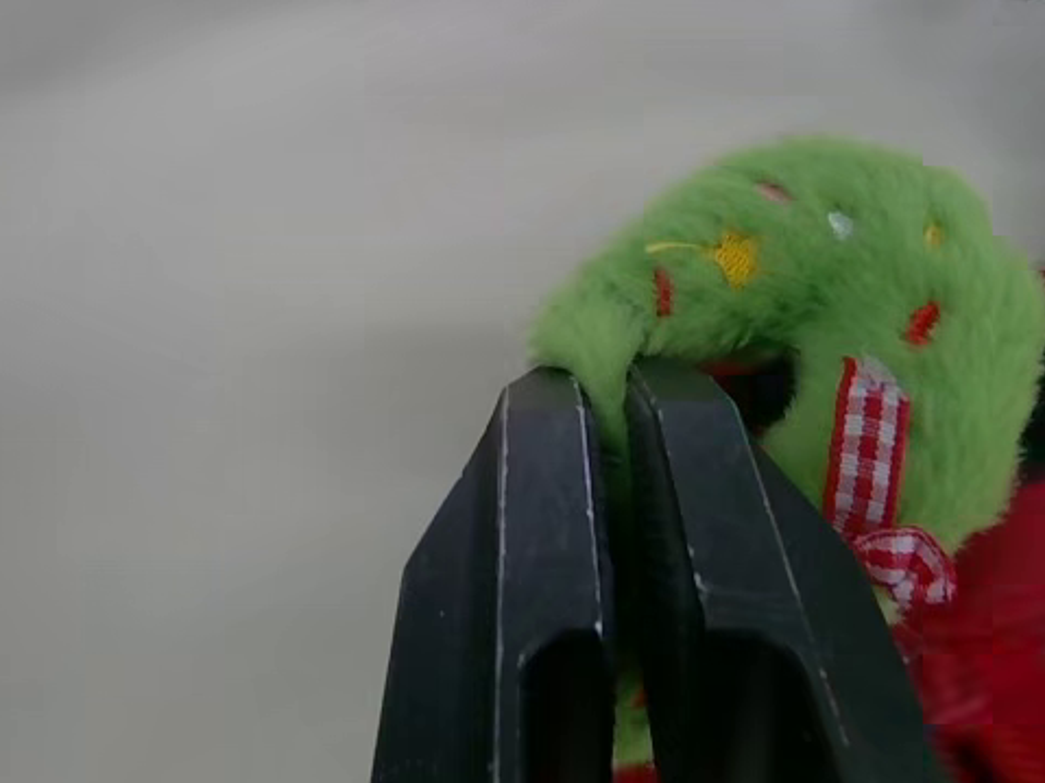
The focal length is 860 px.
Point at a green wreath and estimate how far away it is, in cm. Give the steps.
Location: (830, 284)
Opposite edges: (608, 244), (1022, 446)
Size in pixels = √((1022 - 608)² + (446 - 244)²) = 461 px
Physical size ≈ 5.1 cm
Distance from the camera = focal length · physical size / size in pixels = 860 · 5.1 / 461 = 9.5 cm
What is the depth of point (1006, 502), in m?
0.096
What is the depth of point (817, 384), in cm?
9.7
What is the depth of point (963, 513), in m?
0.090
